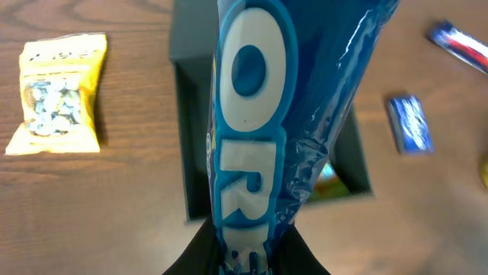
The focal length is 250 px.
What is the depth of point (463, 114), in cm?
36.1
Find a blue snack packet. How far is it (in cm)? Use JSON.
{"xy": [410, 129], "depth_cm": 32.9}
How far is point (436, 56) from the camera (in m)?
0.377
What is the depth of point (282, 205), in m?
0.064
